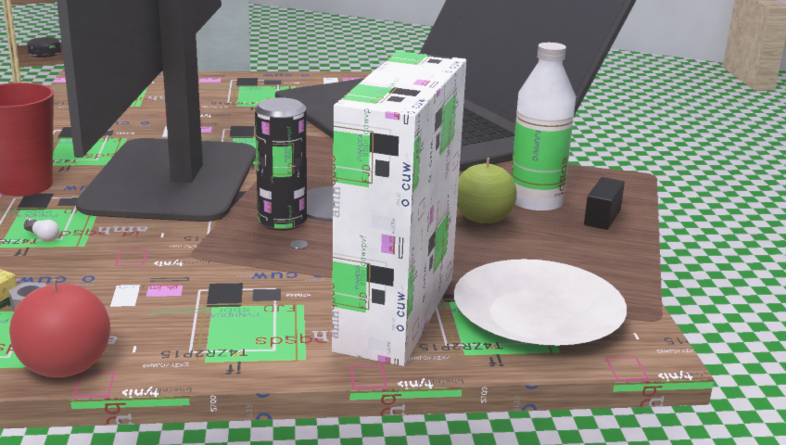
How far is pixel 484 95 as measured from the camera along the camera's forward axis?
1429 millimetres

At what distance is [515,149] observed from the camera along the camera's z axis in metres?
1.132

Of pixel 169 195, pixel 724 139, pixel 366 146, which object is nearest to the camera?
pixel 366 146

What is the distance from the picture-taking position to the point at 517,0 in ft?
4.707

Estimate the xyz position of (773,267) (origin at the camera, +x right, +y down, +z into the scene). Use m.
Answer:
(0.938, 0.111, 2.461)

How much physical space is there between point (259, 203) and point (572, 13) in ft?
1.779

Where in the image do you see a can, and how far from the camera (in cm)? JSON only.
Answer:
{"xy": [281, 163], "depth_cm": 103.2}

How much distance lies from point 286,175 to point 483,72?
0.501 metres

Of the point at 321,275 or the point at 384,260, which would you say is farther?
the point at 321,275

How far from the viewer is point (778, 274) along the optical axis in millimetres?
2426

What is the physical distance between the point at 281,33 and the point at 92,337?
363.8cm

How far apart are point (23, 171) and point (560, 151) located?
59.9 cm

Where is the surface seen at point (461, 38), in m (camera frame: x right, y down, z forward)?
(0.103, -0.277, 1.505)

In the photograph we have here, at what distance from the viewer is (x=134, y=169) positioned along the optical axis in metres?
1.184

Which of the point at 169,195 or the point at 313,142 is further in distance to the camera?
the point at 313,142

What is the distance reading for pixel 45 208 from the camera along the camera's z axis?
3.619 feet

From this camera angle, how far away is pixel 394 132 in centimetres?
75.6

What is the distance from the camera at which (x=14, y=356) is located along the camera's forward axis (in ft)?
2.748

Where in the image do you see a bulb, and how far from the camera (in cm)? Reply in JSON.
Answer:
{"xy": [43, 229], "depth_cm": 101.6}
